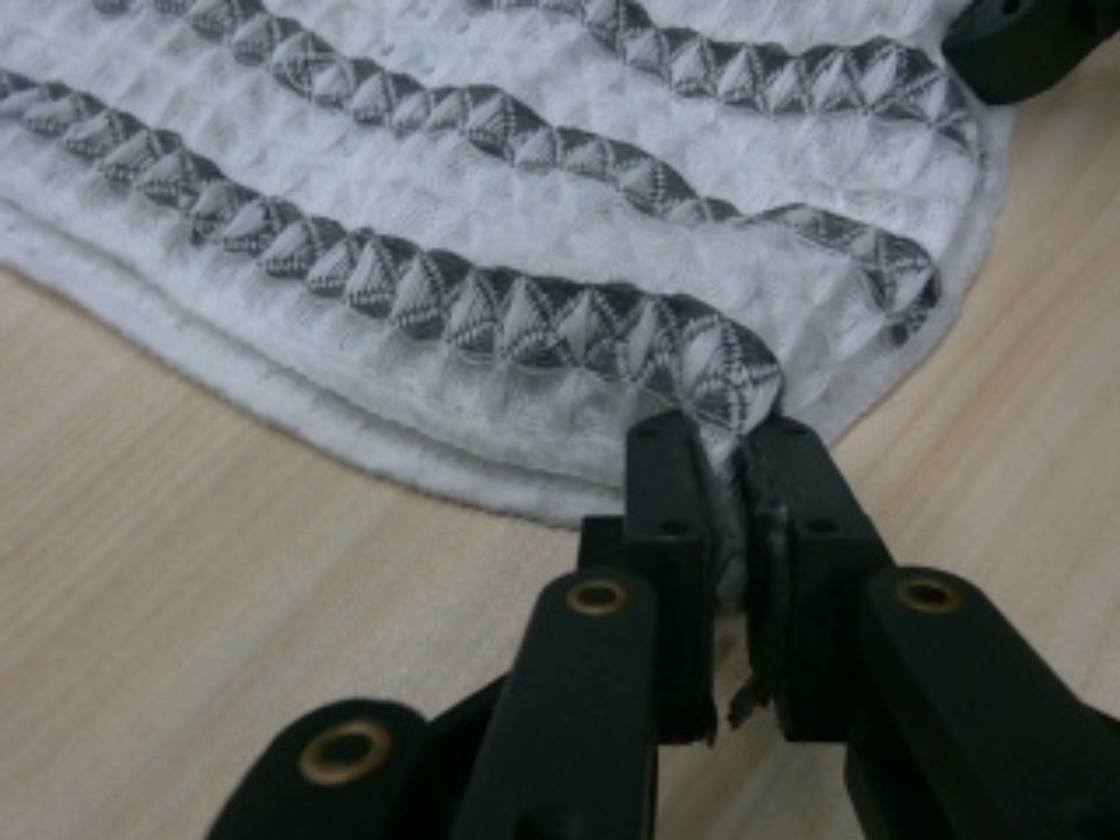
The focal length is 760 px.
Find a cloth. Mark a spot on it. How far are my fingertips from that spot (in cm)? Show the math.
Where the fingertips would meet: pixel (719, 470), depth: about 11.4 cm
Cloth: pixel (488, 229), depth: about 13.2 cm
Forward = object depth - fingertip depth = 13.2 - 11.4 = 1.8 cm
Right of the fingertips: about -3.8 cm
Down from the fingertips: about -4.1 cm
Straight-line distance = sqrt(forward^2 + right^2 + down^2) = sqrt(1.8^2 + (-3.8)^2 + (-4.1)^2) = 5.9 cm
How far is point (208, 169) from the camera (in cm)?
14.2
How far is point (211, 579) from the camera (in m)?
0.115
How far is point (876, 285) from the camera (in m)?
0.108
